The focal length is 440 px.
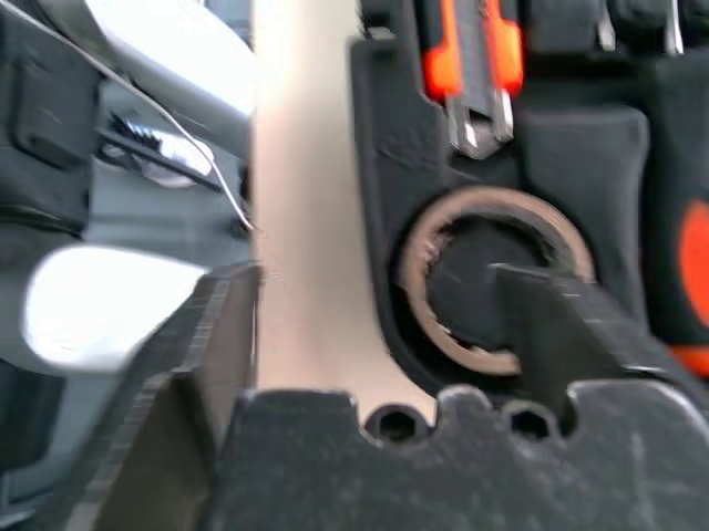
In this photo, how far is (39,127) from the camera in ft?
0.922

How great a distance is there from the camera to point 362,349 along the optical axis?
14.2cm

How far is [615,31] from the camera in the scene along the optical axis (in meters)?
0.133

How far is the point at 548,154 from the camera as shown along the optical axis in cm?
12.5

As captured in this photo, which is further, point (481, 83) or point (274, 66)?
point (274, 66)

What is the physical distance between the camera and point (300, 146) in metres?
0.154

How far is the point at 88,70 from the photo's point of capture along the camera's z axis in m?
0.330

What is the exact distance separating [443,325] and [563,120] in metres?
0.070

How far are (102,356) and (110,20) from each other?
0.245m

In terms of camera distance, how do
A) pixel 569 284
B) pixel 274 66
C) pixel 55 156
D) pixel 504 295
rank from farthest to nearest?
pixel 55 156
pixel 274 66
pixel 504 295
pixel 569 284

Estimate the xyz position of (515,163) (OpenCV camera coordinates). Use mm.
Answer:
(49, -30, 130)

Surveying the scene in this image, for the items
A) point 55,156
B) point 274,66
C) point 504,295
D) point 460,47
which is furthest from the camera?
point 55,156

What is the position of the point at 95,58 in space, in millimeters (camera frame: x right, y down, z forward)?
(-200, -161, 342)

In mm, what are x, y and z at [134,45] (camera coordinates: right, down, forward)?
(-168, -169, 338)

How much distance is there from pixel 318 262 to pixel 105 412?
0.302 feet

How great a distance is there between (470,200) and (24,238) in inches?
10.79

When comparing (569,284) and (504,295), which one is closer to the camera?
(569,284)

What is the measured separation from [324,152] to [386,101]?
0.033 metres

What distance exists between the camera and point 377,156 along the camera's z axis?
125 millimetres

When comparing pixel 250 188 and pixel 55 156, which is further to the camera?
pixel 55 156

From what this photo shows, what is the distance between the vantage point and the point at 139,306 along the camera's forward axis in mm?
288

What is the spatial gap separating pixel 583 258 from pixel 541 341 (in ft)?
0.134

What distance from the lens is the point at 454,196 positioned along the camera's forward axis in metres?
0.122
